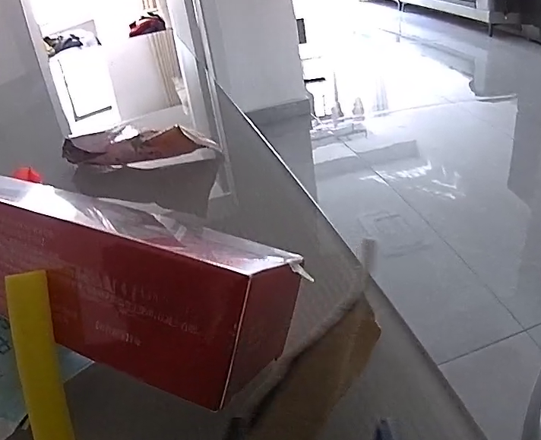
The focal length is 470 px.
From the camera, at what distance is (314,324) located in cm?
16.7

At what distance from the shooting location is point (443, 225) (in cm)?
148.8

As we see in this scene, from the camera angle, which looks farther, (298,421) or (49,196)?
(49,196)

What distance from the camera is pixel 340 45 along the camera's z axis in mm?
3723

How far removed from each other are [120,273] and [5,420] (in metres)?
0.065

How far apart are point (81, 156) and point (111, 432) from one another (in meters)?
0.220

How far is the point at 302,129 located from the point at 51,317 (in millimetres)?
2235

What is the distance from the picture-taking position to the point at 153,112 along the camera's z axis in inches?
16.59

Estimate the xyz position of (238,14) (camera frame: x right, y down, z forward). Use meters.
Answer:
(-0.168, -0.998, 2.099)

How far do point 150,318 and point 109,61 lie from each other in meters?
0.746

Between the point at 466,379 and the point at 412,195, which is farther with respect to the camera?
the point at 412,195

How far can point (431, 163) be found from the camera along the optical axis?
1856mm

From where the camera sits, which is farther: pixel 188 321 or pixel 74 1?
pixel 74 1

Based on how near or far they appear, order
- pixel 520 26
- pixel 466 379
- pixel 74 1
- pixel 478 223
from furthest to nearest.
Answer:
pixel 74 1 → pixel 520 26 → pixel 478 223 → pixel 466 379

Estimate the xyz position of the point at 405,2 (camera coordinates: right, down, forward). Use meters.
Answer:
(1.469, -2.624, 4.913)

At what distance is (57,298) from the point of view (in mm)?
120

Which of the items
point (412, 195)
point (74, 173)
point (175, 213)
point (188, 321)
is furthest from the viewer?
point (412, 195)

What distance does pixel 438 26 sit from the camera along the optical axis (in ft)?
13.671

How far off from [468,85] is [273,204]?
2850 mm

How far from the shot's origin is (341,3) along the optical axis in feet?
17.142

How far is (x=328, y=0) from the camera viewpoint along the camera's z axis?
518.9 cm

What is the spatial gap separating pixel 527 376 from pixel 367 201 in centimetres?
88.2

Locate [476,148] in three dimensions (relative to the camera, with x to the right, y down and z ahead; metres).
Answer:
(0.898, -0.353, 1.934)
